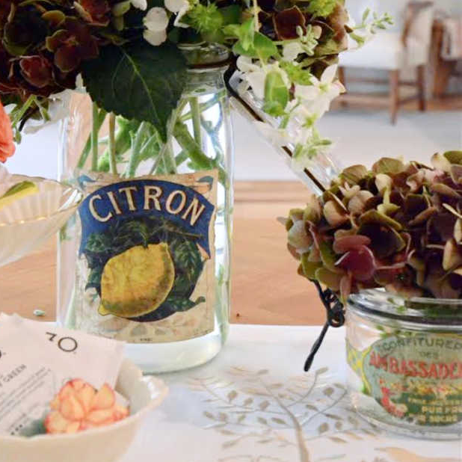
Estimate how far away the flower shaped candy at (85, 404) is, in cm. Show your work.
Edges: (43, 423), (128, 407)
Real size ≈ 5.3 cm
Size in the image = √((128 - 43)² + (423 - 407)²) = 86 px
Focal length ≈ 930 px
Distance = focal length × real size / size in the image = 930 × 5.3 / 86 = 57.3 cm
